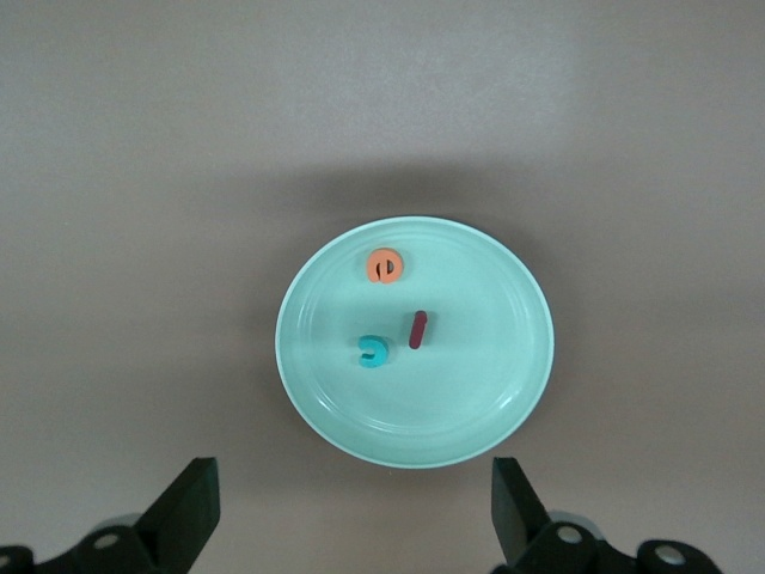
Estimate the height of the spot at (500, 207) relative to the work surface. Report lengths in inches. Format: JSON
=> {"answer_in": 0.0}
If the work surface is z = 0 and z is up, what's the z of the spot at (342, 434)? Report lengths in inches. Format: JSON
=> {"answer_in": 0.8}
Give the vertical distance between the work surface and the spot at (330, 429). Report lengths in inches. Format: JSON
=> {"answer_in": 0.9}
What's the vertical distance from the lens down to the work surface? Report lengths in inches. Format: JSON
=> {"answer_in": 12.7}
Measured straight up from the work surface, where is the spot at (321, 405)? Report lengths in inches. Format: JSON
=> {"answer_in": 0.7}
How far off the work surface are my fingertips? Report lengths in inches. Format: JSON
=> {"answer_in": 7.4}
